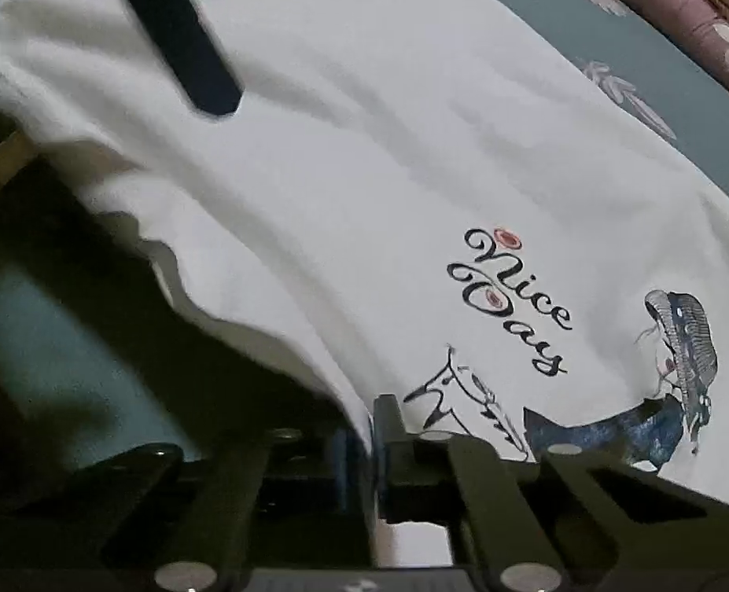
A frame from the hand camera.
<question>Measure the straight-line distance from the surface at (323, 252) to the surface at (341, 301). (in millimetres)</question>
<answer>~18 mm</answer>
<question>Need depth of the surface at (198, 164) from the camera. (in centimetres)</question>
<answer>~17.4 cm</answer>
